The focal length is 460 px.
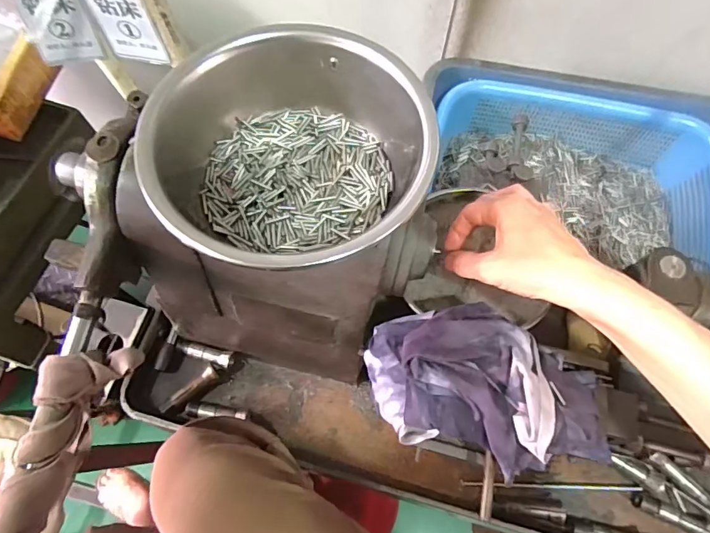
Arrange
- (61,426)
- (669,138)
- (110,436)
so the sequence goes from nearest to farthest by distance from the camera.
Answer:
1. (61,426)
2. (669,138)
3. (110,436)

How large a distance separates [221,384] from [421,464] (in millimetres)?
254

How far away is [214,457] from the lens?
1.304ft

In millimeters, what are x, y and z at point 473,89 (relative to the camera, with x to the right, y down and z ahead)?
(146, -220, 590)

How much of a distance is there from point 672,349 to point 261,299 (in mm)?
298

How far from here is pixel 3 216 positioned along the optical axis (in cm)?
62.4

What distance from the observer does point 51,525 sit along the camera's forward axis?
1.635 ft

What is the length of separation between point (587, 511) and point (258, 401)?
38.9cm

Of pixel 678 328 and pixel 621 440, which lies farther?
pixel 621 440

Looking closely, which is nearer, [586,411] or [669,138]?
[586,411]

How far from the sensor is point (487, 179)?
1.618 ft

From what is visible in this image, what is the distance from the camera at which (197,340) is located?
56.3 centimetres

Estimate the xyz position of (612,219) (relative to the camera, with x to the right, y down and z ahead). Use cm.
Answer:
(32.3, -5.9, 60.0)

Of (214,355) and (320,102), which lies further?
(214,355)

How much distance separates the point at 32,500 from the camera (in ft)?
1.005

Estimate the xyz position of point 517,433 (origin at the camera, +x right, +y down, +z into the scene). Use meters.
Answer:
(0.109, 0.113, 0.316)

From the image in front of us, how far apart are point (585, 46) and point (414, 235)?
50.4cm

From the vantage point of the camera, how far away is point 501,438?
32.2cm

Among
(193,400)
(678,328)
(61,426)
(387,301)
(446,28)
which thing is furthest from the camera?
(446,28)

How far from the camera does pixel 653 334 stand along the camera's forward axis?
0.277 metres

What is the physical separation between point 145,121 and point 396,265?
19.3 centimetres

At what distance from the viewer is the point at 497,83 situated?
587 millimetres

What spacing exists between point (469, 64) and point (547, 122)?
12.9 centimetres
